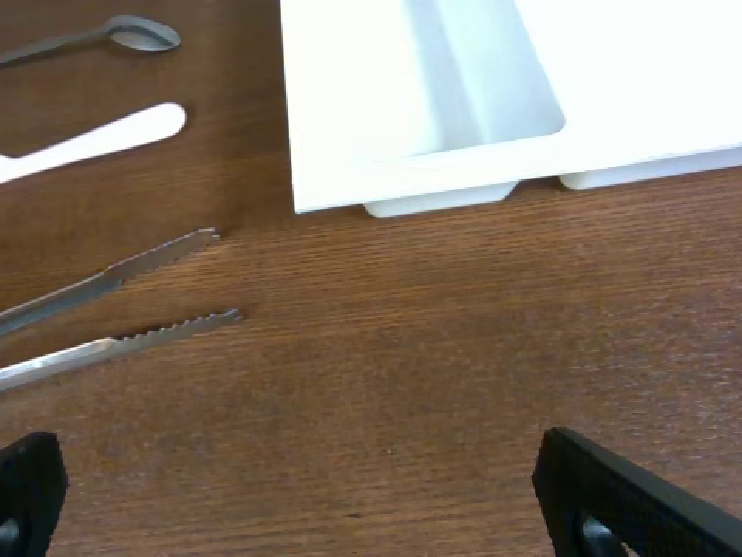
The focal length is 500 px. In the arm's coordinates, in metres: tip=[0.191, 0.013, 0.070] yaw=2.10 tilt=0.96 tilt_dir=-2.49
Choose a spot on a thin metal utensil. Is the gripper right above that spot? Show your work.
Thin metal utensil: at (104, 348)
Going straight down, the gripper lands at: (340, 495)
Error right in the picture ~ -0.094 m
Error up in the picture ~ 0.055 m
Picture right, in the arm's axes = (cos(yaw), sin(yaw)) = (cos(2.10), sin(2.10)) = (-0.505, 0.863)
Picture up, in the arm's axes = (-sin(yaw), cos(yaw)) = (-0.863, -0.505)
Move = error right * picture right + error up * picture up = -0.094 * (-0.505, 0.863) + 0.055 * (-0.863, -0.505) = (0.000, -0.109) m
Target = tip + move = (0.191, 0.013) + (0.000, -0.109) = (0.191, -0.096) m
Length of the move = sqrt(0.000**2 + (-0.109)**2) = 0.109 m
Lined up (within 0.02 m)? 0.109 >= 0.02, so no
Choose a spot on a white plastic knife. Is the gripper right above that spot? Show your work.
White plastic knife: at (152, 124)
Going straight down, the gripper lands at: (340, 495)
Error right in the picture ~ -0.092 m
Error up in the picture ~ 0.174 m
Picture right, in the arm's axes = (cos(yaw), sin(yaw)) = (cos(2.10), sin(2.10)) = (-0.505, 0.863)
Picture up, in the arm's axes = (-sin(yaw), cos(yaw)) = (-0.863, -0.505)
Move = error right * picture right + error up * picture up = -0.092 * (-0.505, 0.863) + 0.174 * (-0.863, -0.505) = (-0.104, -0.167) m
Target = tip + move = (0.191, 0.013) + (-0.104, -0.167) = (0.087, -0.154) m
Length of the move = sqrt((-0.104)**2 + (-0.167)**2) = 0.197 m
Lined up (within 0.02 m)? 0.197 >= 0.02, so no
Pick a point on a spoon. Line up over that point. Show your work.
Spoon: at (144, 36)
Going straight down, the gripper lands at: (340, 495)
Error right in the picture ~ -0.107 m
Error up in the picture ~ 0.243 m
Picture right, in the arm's axes = (cos(yaw), sin(yaw)) = (cos(2.10), sin(2.10)) = (-0.505, 0.863)
Picture up, in the arm's axes = (-sin(yaw), cos(yaw)) = (-0.863, -0.505)
Move = error right * picture right + error up * picture up = -0.107 * (-0.505, 0.863) + 0.243 * (-0.863, -0.505) = (-0.156, -0.215) m
Target = tip + move = (0.191, 0.013) + (-0.156, -0.215) = (0.035, -0.202) m
Length of the move = sqrt((-0.156)**2 + (-0.215)**2) = 0.266 m
Lined up already (within 0.02 m)? 0.266 >= 0.02, so no
